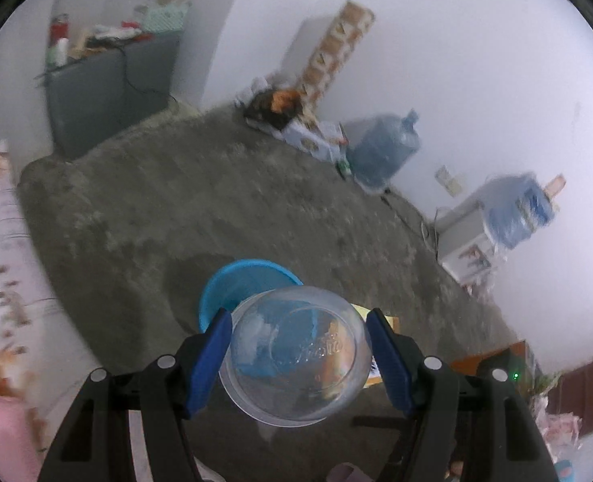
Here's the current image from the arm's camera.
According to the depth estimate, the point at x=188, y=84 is 94.0 cm from the camera.
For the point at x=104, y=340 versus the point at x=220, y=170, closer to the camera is the point at x=104, y=340.
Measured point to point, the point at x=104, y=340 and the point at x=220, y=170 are 73.6 cm apart.
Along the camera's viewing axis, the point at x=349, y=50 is 93.1 cm out.
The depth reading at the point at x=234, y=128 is 110.4 cm.
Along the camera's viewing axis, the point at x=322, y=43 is 92.0 cm out.
